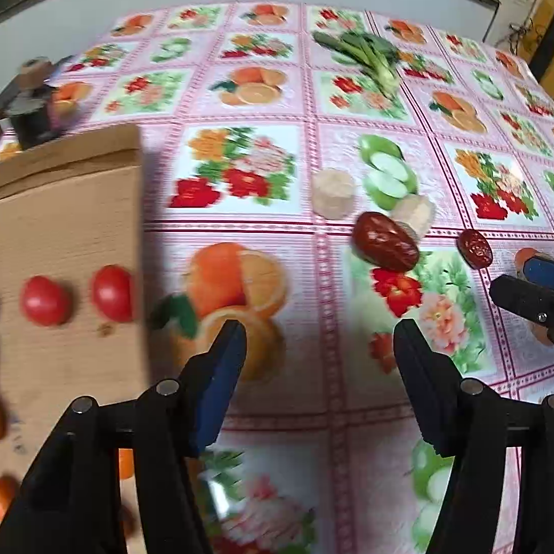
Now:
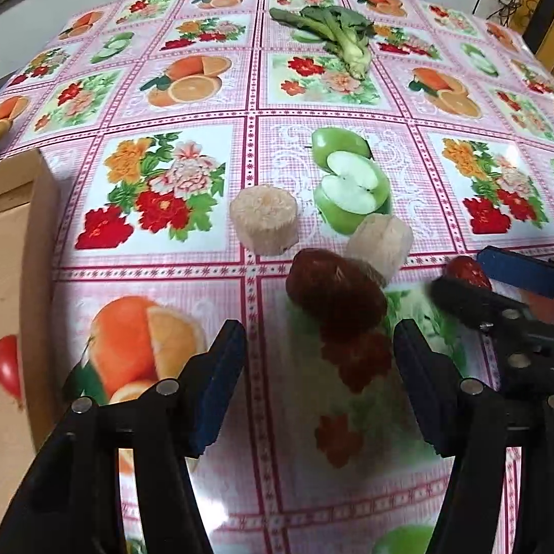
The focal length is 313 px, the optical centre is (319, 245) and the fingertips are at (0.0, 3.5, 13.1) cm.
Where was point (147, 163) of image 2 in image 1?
[229, 148]
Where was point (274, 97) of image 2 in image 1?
[326, 107]
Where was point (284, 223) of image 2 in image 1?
[349, 195]
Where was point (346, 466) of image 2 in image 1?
[393, 372]
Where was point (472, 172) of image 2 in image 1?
[477, 175]
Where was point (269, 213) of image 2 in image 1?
[340, 187]
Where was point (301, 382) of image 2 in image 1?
[358, 307]
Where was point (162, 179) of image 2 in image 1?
[244, 161]
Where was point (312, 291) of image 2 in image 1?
[371, 238]
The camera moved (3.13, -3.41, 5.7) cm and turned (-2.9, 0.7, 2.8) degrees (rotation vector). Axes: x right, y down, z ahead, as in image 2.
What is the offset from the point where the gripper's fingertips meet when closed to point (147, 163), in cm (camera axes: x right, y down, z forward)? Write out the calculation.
In image 1: (229, 148)
Lens distortion: too large to triangulate
Estimated depth ≈ 17.7 cm
Right of the camera ≈ -11.2 cm
Down from the camera ≈ -5.3 cm
Offset = (right, down, depth) - fingertips = (-11.2, -5.3, 17.7) - (0.0, 3.5, 13.1) = (-11.2, -8.8, 4.6) cm
Is that point where the fingertips would close? no
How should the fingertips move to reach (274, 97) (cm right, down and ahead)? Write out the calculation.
In image 1: (326, 107)
Lens distortion: too large to triangulate
Estimated depth ≈ 22.2 cm
Right of the camera ≈ -3.5 cm
Down from the camera ≈ -11.5 cm
Offset = (right, down, depth) - fingertips = (-3.5, -11.5, 22.2) - (0.0, 3.5, 13.1) = (-3.5, -15.0, 9.1) cm
Is that point where the fingertips would close? no
